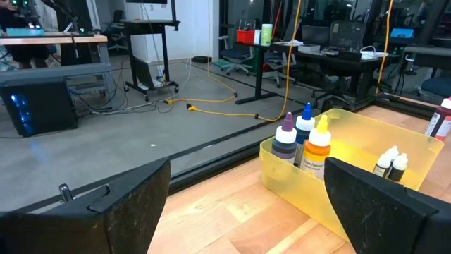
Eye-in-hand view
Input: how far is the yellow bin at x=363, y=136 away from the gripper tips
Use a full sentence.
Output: The separation between the fingertips and the yellow bin at x=363, y=136 measures 17.0 inches.
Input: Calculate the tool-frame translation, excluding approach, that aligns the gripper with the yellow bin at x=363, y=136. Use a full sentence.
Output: To center the yellow bin at x=363, y=136 on the tool axis, the gripper moves 10.3 inches to the right and 4.4 inches down.
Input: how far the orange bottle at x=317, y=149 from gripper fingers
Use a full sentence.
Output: The orange bottle at x=317, y=149 lies roughly 8.7 inches from the fingertips.
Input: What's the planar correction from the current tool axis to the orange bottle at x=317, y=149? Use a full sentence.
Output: Aligning the claw with the orange bottle at x=317, y=149 in the gripper's own frame takes 4.3 inches to the right and 2.8 inches down.
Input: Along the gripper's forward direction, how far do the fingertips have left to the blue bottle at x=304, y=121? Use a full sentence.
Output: Along the tool axis, the blue bottle at x=304, y=121 sits beyond the tool tip by 9.2 inches.
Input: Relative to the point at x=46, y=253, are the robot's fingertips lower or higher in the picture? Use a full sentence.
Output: In the picture, the robot's fingertips appear higher than the point at x=46, y=253.
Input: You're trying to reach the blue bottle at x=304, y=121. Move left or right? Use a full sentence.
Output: To bring the tool in line with the blue bottle at x=304, y=121, nudge it right.
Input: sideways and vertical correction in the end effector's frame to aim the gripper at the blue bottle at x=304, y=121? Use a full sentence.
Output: To line the gripper up with the blue bottle at x=304, y=121 in its own frame, it should move 4.2 inches to the right and 2.0 inches down.
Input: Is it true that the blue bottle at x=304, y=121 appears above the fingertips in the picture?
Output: Yes.
